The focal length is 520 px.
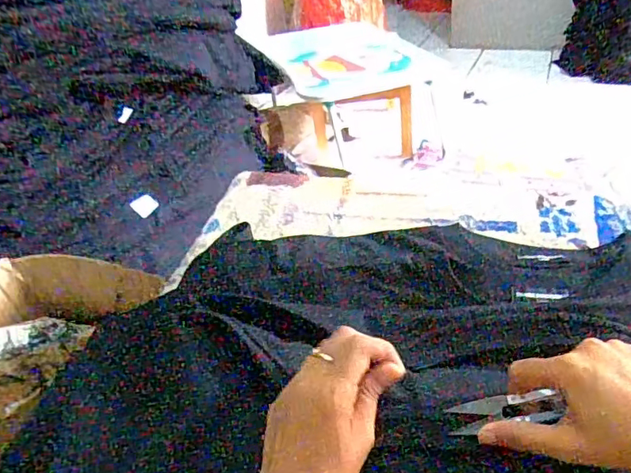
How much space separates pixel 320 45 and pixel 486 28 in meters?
0.995

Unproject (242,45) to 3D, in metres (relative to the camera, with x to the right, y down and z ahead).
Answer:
(-0.137, -0.371, 1.078)

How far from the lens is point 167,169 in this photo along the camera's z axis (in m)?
0.946

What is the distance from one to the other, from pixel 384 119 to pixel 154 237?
98.5 cm

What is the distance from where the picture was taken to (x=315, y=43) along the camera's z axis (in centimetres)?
161.6

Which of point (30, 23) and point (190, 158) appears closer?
point (30, 23)

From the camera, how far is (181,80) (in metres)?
0.992

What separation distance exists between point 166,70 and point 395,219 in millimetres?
598

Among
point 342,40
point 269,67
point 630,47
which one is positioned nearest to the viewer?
point 269,67

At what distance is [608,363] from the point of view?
297 millimetres

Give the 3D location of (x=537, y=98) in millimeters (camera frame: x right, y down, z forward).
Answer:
(740, -460, 1690)

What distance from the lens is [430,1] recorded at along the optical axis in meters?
2.288

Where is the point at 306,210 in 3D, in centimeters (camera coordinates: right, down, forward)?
(-0.8, -2.9, 59.5)

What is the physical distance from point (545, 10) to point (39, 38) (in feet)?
5.993

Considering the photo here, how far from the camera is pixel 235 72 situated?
107.6 cm

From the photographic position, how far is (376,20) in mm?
1856

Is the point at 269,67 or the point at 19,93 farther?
the point at 269,67

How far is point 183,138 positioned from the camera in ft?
3.230

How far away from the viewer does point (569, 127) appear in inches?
56.50

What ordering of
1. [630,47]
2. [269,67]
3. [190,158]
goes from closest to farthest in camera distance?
[190,158] < [269,67] < [630,47]

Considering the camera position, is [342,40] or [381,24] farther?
[381,24]

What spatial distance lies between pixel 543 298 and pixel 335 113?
1.362 metres

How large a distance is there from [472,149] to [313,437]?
47.54 inches
